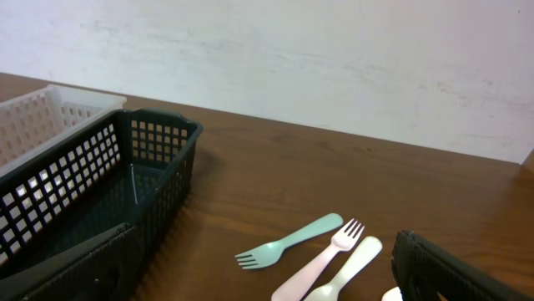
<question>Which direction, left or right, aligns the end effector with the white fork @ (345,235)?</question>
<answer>right</answer>
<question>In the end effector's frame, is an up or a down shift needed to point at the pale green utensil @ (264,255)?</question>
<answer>down</answer>
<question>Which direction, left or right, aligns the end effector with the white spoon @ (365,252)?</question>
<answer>right</answer>
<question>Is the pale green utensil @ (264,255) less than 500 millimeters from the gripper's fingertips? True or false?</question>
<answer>True.</answer>
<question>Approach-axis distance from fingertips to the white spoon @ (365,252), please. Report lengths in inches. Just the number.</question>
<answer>6.8</answer>
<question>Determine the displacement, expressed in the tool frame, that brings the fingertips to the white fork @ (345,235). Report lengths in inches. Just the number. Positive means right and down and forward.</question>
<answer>(4.0, 6.8, 7.8)</answer>
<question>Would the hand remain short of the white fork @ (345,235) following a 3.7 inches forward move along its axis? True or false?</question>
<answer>True.</answer>
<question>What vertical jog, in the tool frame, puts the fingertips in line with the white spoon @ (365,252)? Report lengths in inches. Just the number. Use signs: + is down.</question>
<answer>6.9</answer>
